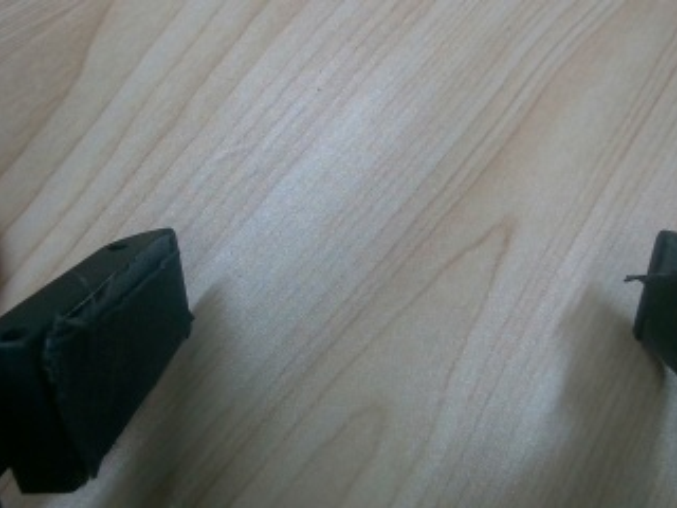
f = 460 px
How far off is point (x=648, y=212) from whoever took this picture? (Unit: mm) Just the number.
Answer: 102
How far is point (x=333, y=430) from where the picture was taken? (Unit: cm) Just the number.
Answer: 8.9
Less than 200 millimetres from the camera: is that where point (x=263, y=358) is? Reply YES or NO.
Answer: YES
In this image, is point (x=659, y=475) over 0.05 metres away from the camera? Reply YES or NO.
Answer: YES
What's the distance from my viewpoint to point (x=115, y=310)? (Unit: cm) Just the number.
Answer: 6.7
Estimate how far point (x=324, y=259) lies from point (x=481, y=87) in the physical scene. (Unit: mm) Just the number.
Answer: 62
